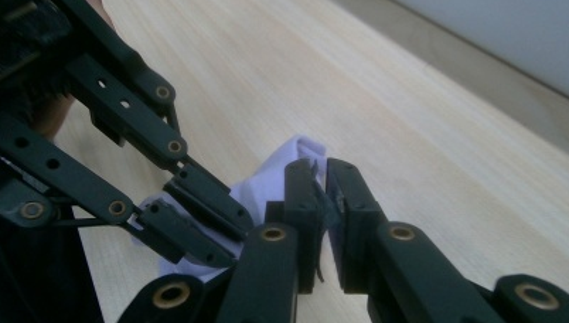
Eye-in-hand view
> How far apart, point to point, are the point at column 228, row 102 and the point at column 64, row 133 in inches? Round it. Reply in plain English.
approx 5 in
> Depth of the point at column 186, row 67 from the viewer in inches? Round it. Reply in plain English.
Looks like 9 in.
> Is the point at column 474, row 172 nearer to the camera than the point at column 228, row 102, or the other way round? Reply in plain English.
Pretty sure it's the point at column 474, row 172.
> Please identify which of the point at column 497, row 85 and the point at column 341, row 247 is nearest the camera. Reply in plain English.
The nearer one is the point at column 341, row 247.
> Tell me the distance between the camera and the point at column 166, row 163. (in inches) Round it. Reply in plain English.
Estimated at 5 in.
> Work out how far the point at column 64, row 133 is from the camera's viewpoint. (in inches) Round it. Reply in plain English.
Close to 9 in.
